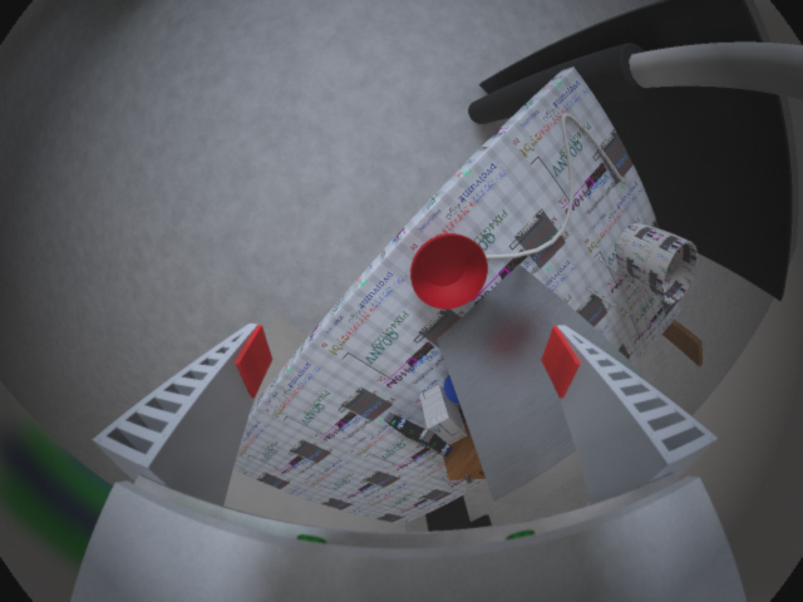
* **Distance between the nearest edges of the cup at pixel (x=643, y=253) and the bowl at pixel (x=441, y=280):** 24.3 cm
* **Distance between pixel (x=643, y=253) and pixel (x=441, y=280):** 30.1 cm
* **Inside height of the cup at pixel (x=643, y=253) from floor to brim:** 10.1 cm
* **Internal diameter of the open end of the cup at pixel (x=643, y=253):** 9.2 cm
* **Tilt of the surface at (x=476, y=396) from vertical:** 0°
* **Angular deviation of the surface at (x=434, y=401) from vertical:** 0°
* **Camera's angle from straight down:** 28°
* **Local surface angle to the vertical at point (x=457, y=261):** 90°
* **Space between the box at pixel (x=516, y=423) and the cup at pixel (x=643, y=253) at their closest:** 15.2 cm
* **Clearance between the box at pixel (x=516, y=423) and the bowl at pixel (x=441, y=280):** 3.2 cm
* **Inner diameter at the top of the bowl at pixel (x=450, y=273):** 8.9 cm
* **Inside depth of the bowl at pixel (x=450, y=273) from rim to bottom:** 3.0 cm
